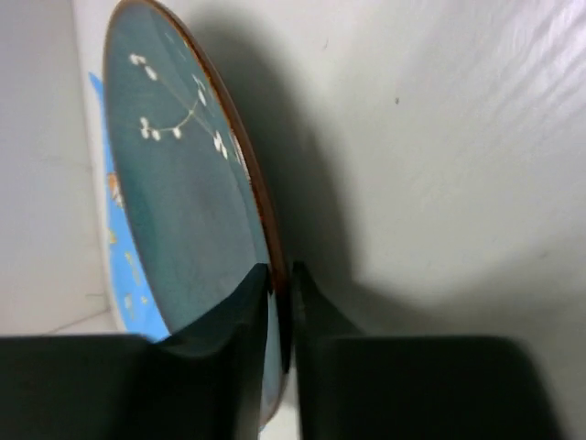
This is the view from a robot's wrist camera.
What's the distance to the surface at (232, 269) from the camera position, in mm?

approx. 198 mm

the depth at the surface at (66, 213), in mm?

approx. 645 mm

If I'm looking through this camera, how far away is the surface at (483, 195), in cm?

approx. 8.8 cm

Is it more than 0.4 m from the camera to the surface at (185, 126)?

no

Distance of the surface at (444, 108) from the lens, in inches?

approx. 3.6 in

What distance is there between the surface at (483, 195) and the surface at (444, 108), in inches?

approx. 0.9 in

